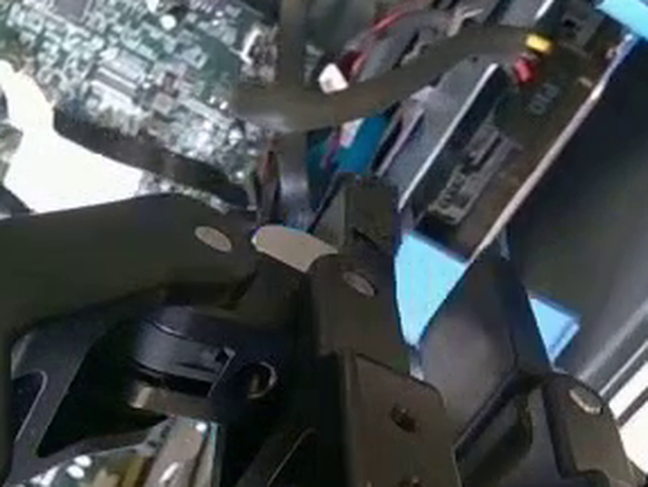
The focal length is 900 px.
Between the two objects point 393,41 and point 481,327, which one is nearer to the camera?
point 481,327

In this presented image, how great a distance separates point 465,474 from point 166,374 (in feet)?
0.153

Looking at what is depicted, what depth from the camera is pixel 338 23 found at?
1.094ft

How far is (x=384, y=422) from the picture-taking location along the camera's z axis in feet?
0.288

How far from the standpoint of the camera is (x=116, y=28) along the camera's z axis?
1.080 ft

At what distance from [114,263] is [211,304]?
15 millimetres

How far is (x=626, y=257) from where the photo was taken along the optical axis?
246 millimetres

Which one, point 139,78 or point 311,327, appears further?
point 139,78

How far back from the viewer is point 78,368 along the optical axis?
93mm

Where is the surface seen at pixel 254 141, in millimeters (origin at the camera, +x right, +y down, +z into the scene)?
(-26, -38, 346)

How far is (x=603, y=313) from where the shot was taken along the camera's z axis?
241 mm

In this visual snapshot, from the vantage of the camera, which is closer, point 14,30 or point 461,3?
point 461,3

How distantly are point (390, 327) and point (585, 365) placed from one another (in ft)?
0.458

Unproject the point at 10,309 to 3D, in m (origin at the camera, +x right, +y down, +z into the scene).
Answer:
(-0.028, 0.006, 0.084)

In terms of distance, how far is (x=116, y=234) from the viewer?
10.3 cm

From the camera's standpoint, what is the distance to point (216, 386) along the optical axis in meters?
0.107

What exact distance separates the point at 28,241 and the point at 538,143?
134 millimetres
